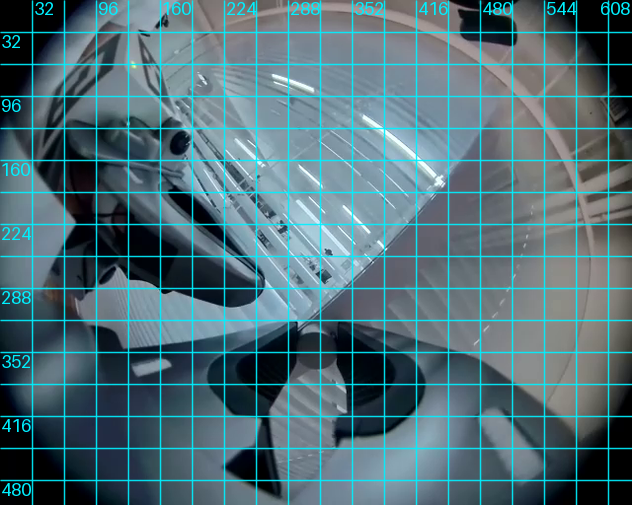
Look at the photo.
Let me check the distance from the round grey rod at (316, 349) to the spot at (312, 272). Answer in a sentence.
Going straight from the round grey rod at (316, 349) to the spot at (312, 272) covers 2.6 in.
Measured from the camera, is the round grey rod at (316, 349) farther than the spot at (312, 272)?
No.
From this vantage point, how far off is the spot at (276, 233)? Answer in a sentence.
The spot at (276, 233) is at a depth of 5.8 in.
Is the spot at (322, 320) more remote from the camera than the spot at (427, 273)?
No.
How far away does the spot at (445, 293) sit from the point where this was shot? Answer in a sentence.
The distance from the camera to the spot at (445, 293) is 5.0 in.
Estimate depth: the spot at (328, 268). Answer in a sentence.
The camera sees the spot at (328, 268) at a depth of 5.4 in.
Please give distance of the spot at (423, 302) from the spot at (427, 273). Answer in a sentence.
The straight-line distance between the spot at (423, 302) and the spot at (427, 273) is 1.2 in.
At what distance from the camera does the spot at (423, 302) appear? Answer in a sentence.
The spot at (423, 302) appears at a camera distance of 5.1 in.
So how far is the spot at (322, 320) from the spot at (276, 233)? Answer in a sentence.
The Euclidean distance from the spot at (322, 320) to the spot at (276, 233) measures 3.7 in.
